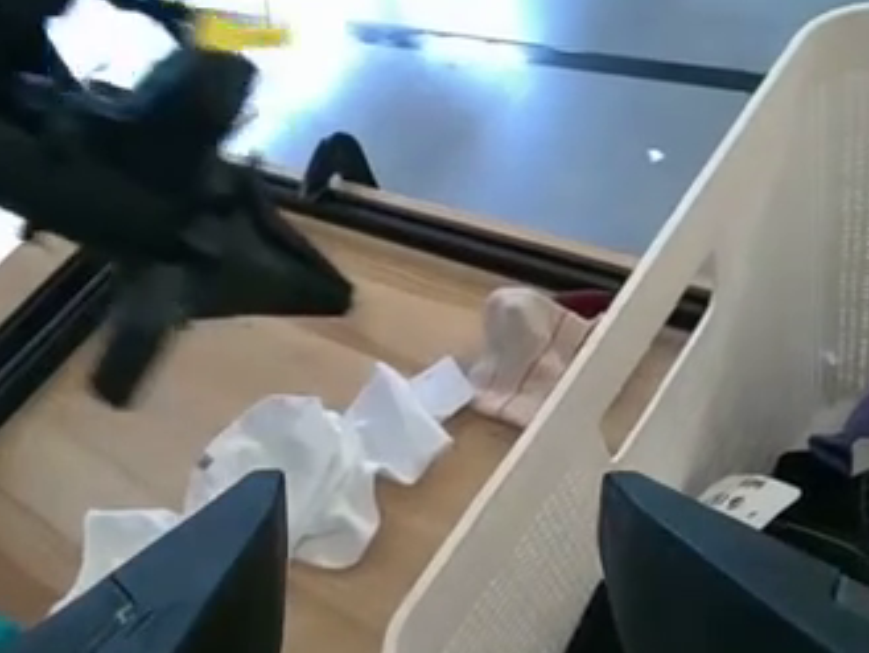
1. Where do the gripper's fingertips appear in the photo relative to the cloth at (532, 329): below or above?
below
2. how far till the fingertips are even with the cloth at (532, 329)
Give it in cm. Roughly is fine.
approximately 41 centimetres
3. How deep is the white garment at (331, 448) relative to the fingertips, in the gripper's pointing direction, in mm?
approximately 348 millimetres
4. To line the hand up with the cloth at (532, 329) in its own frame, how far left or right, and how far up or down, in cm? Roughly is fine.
right: 8 centimetres, down: 11 centimetres
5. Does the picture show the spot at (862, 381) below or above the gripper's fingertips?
above
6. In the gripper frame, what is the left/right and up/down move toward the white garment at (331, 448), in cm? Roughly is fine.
left: 4 centimetres, down: 17 centimetres
